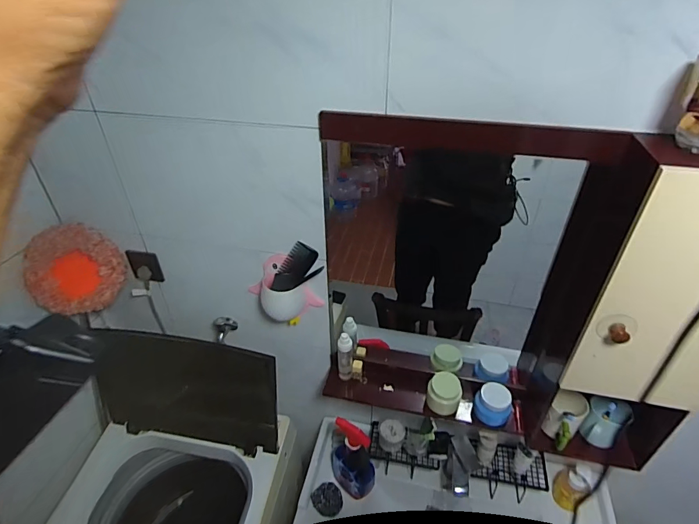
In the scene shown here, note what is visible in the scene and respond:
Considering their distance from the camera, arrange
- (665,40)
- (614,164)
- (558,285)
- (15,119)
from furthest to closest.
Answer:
(558,285), (614,164), (665,40), (15,119)

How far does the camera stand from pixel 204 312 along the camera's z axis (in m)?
1.234

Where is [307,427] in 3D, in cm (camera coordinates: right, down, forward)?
(-13.4, 53.2, 131.4)

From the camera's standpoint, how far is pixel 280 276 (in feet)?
3.138

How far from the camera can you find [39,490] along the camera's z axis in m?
1.212

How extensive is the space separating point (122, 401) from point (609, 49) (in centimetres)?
151.0

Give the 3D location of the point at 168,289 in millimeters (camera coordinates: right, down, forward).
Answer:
(-518, 77, 1168)

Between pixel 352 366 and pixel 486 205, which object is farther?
pixel 486 205

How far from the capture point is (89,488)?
1191 mm

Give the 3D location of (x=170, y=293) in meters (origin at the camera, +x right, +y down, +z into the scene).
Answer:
(-0.514, 0.089, 1.174)

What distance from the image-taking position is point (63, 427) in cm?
126.1

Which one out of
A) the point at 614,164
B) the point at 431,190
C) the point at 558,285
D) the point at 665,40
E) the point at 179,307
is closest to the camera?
the point at 665,40

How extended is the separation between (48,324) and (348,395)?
108.4 centimetres

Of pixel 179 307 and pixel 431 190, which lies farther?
pixel 431 190

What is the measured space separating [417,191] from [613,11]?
2.826 ft

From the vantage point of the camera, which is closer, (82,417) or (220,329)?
(220,329)

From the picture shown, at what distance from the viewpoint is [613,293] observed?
641mm

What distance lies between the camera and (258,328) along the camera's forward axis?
124.0 cm

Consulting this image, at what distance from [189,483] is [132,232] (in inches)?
45.62

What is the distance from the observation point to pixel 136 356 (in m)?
1.300

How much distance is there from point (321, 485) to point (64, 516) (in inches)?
28.28

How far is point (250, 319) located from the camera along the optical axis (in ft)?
4.062

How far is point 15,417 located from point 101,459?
1.358m
